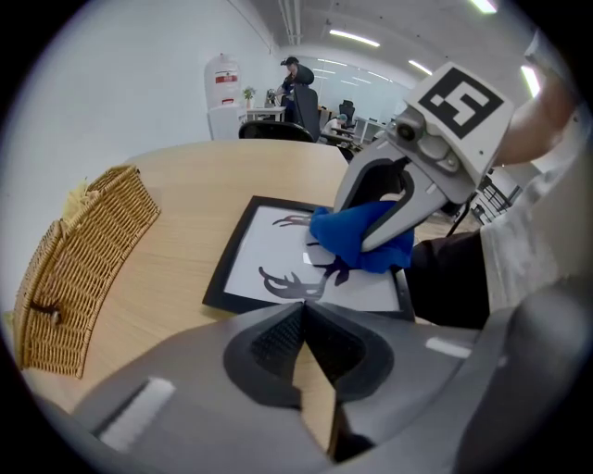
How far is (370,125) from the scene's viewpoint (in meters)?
3.20

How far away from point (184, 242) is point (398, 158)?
0.26 meters

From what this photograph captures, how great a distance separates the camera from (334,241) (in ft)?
0.42

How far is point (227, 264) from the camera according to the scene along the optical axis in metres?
0.13

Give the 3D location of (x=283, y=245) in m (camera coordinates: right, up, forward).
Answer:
(-0.016, -0.011, 0.155)

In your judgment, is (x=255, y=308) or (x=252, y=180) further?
(x=252, y=180)

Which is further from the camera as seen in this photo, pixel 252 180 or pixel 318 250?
pixel 252 180

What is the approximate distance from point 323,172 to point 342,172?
4.9 centimetres

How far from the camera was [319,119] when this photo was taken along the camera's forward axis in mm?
1151

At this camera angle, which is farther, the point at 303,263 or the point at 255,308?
the point at 303,263

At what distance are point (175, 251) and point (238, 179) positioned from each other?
171 mm

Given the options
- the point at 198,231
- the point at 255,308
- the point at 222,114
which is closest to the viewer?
the point at 255,308

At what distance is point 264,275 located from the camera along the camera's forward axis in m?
0.13

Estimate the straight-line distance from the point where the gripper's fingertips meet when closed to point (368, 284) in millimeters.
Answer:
69

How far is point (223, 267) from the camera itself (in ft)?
0.42

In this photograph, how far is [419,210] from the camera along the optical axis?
9.7 centimetres

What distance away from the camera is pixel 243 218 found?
6.63 inches

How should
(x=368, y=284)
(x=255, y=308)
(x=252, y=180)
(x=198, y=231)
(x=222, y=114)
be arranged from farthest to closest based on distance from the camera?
(x=222, y=114) > (x=252, y=180) > (x=198, y=231) > (x=368, y=284) > (x=255, y=308)

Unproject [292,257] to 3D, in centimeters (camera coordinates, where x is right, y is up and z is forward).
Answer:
(-0.7, -2.3, 14.6)

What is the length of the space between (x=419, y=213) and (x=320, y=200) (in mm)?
151

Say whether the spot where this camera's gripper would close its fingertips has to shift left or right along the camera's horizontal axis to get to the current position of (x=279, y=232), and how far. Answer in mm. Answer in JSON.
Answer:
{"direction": "left", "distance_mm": 31}

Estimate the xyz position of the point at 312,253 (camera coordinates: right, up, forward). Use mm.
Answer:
(16, -19, 152)

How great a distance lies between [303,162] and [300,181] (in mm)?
96

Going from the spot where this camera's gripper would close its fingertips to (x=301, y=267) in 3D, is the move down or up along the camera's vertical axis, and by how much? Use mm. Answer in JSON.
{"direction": "up", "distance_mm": 22}

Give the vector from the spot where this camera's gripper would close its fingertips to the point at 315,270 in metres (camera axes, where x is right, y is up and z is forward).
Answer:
(0.009, 0.018, 0.029)

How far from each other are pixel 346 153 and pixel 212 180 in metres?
1.43

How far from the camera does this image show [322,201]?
0.737 feet
